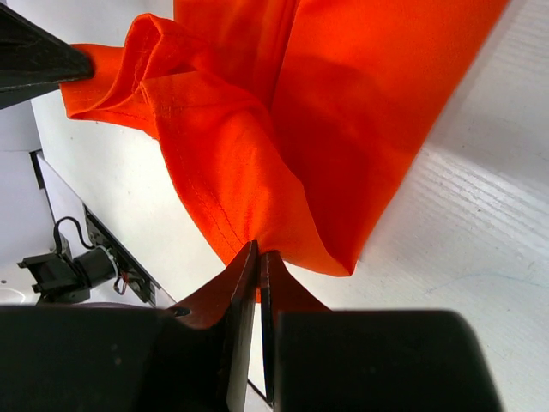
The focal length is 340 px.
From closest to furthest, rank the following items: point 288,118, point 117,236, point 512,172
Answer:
point 512,172, point 288,118, point 117,236

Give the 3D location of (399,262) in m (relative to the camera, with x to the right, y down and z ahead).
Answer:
(0.086, 0.035, 0.231)

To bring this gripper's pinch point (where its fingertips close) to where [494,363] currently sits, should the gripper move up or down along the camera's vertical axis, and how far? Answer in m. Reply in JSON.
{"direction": "down", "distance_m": 0.081}

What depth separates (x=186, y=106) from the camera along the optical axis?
0.554 feet

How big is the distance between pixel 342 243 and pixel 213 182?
0.347 ft

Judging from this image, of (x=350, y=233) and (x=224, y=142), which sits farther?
(x=350, y=233)

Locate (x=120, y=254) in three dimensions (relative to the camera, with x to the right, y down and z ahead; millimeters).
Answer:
(-269, 75, 582)

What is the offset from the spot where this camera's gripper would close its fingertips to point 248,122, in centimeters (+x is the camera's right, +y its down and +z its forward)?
(-0.7, -6.3, 2.4)

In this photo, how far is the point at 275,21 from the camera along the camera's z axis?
0.683ft

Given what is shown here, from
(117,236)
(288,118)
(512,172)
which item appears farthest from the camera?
(117,236)

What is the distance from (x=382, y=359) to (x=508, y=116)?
176mm

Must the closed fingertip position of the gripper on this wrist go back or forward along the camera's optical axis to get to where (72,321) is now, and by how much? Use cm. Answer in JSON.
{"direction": "back", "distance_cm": 11.6}

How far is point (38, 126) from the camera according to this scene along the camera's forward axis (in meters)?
0.64

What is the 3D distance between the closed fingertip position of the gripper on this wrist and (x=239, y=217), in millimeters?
18

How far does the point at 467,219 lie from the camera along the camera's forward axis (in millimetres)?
191

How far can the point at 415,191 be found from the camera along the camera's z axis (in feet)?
0.67

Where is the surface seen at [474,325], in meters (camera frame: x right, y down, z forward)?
(0.127, 0.073, 0.212)

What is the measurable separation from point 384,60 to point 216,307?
0.16m

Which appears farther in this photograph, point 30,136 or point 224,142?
point 30,136

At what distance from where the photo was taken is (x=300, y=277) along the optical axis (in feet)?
0.99

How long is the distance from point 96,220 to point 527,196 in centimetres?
64.6

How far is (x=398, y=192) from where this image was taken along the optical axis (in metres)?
0.21

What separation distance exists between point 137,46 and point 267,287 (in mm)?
162

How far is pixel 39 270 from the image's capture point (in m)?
0.51

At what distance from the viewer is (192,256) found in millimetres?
424

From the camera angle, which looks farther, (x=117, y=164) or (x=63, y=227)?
(x=63, y=227)

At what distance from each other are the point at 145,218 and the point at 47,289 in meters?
0.19
